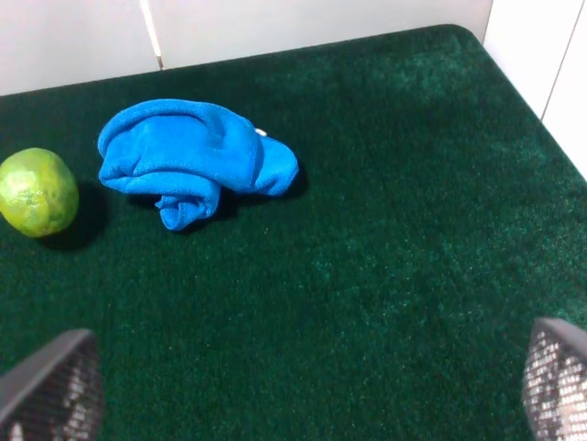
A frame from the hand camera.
Input: Would you say the point at (181,182) or the point at (365,390) is farther from the camera?
A: the point at (365,390)
B: the point at (181,182)
Output: B: the point at (181,182)
Input: Checking: how far is the point at (181,182) from the point at (191,68)?
A: 22.4 cm
B: 42.6 cm
C: 11.8 cm
Output: A: 22.4 cm
Input: For this photo, is the point at (28,141) or the point at (247,296) closer to the camera?
A: the point at (28,141)
B: the point at (247,296)
Output: B: the point at (247,296)
Input: How far into the scene is the point at (191,68), counting from the camera?
A: 64.6 cm
B: 43.2 cm
C: 28.9 cm
Output: A: 64.6 cm
Input: depth of the point at (436,204)
A: 49.3 cm
B: 24.5 cm
Output: A: 49.3 cm
Input: What's the length of the vector from the point at (28,141) to the point at (247,296)?
A: 66.8 cm
B: 313.2 cm
C: 144.6 cm
D: 30.8 cm
Output: D: 30.8 cm
